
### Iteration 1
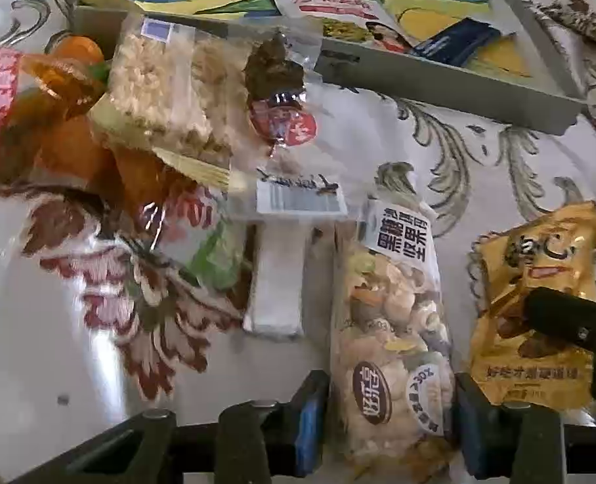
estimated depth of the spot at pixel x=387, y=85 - 29.4cm
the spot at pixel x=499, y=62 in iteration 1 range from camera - 37.0cm

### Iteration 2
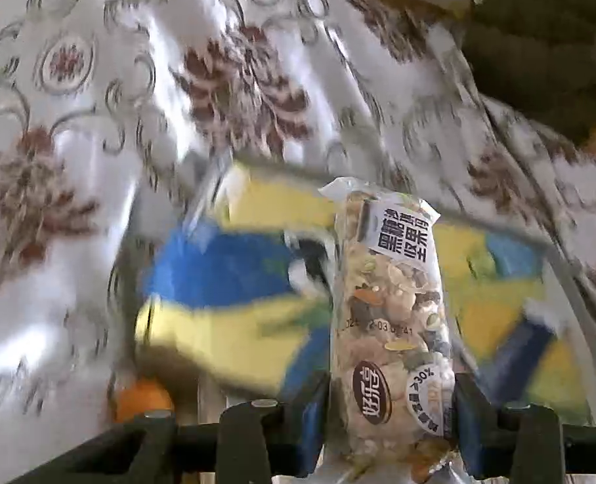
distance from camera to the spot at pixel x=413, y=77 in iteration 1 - 28.9cm

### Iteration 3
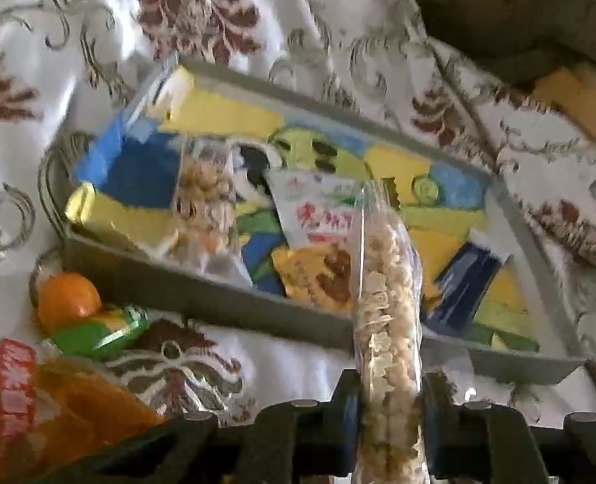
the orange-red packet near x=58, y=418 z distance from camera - 14.6cm
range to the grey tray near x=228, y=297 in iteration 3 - 24.2cm
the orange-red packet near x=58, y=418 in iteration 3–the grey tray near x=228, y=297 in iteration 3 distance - 11.3cm
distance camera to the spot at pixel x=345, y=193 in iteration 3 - 40.5cm
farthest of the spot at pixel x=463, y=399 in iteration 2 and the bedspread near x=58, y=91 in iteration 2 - the bedspread near x=58, y=91 in iteration 2
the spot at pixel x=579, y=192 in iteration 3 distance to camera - 52.5cm
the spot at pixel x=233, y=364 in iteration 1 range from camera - 17.6cm
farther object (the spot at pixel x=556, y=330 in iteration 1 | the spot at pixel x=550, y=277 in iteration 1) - the spot at pixel x=550, y=277 in iteration 1
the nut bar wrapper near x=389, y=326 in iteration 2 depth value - 14.6cm
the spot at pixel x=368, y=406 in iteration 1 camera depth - 12.6cm
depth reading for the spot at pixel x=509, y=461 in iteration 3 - 7.2cm
